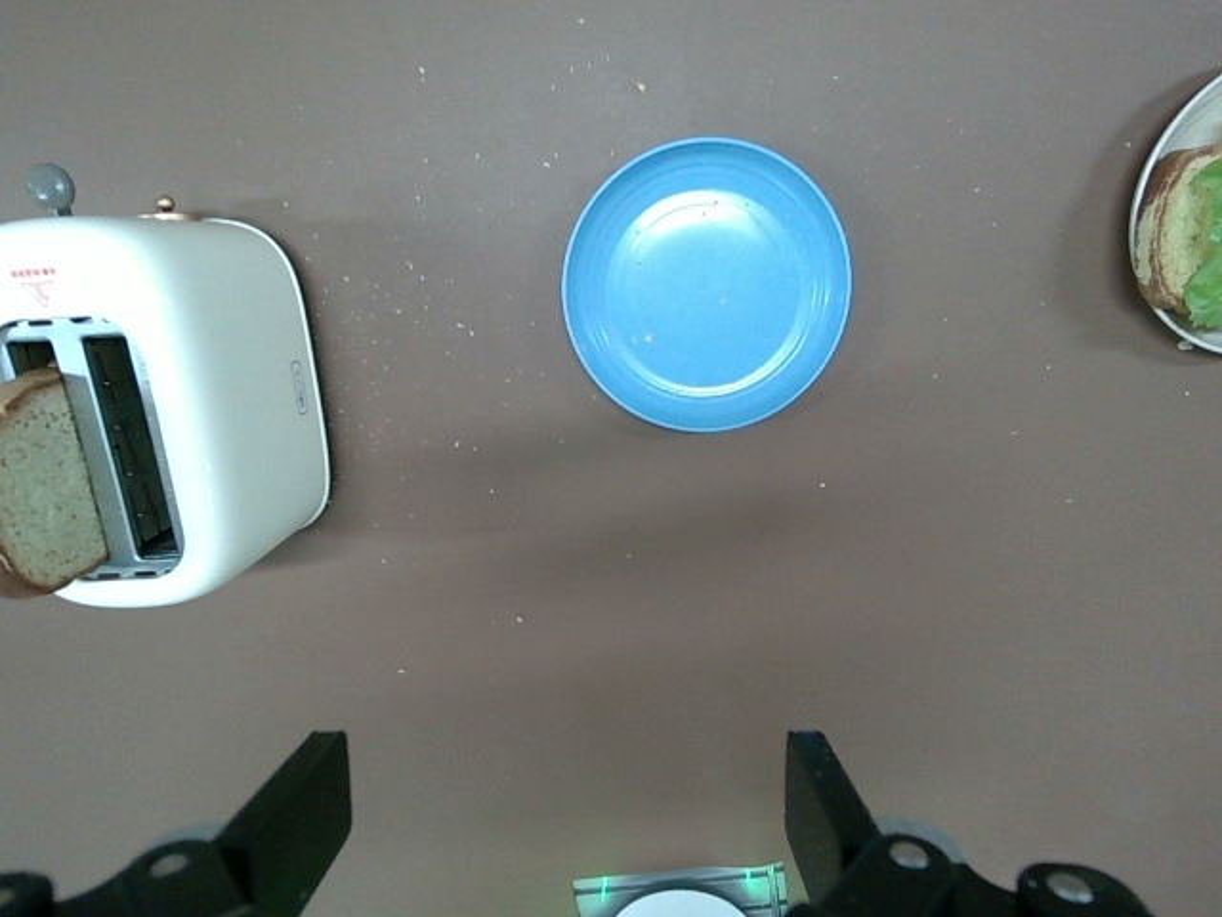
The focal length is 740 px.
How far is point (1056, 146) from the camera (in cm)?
50.2
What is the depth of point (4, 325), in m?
0.389
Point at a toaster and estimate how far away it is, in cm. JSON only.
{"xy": [167, 314], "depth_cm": 39.2}
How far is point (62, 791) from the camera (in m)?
0.670
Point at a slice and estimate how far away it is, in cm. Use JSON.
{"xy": [52, 543], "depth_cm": 38.6}
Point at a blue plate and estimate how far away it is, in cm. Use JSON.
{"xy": [707, 285], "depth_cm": 52.5}
